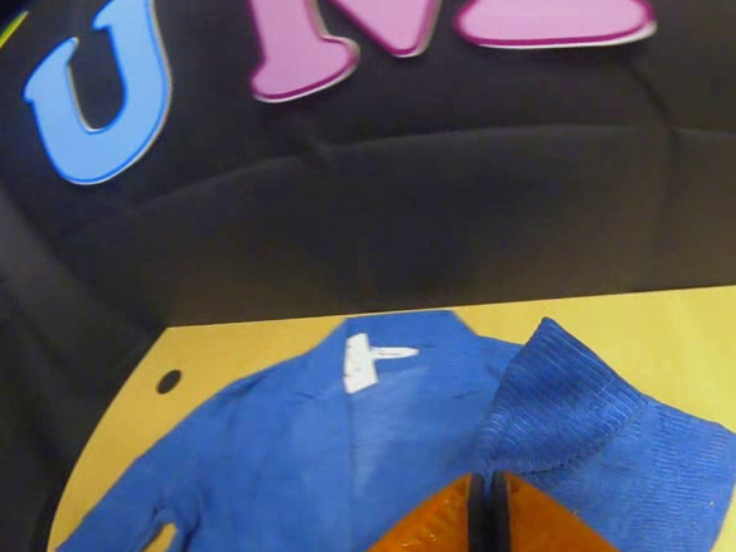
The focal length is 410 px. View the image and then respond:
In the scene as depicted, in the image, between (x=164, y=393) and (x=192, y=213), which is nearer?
(x=192, y=213)

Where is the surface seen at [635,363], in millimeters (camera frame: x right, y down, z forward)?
(252, 93, 313)

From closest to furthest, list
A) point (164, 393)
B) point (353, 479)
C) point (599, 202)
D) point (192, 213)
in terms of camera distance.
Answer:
point (353, 479)
point (599, 202)
point (192, 213)
point (164, 393)

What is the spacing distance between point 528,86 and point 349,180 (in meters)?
0.195

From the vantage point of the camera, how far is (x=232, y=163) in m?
0.410

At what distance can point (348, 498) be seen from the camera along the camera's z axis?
11.11 inches

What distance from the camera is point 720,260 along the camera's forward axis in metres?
0.318

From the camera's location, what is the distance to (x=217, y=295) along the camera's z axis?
588mm

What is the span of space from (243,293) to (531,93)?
0.459 metres

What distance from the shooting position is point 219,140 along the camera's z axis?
393 mm

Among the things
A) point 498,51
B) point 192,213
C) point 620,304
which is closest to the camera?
point 498,51

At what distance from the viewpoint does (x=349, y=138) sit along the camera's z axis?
1.177ft

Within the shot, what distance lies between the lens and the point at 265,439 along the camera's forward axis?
37.9cm

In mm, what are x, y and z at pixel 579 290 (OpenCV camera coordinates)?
(238, 15, 412)

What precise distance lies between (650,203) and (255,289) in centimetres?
49.8

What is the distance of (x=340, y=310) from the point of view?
1.771 feet

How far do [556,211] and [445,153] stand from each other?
0.124 metres

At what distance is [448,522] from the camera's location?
0.314 ft

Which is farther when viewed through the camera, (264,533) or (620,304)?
(620,304)

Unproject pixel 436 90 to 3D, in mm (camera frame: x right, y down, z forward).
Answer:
(46, -179, 304)

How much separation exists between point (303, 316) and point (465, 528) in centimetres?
49.7

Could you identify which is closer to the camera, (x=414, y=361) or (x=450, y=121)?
(x=450, y=121)

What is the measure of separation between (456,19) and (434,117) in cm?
10.3
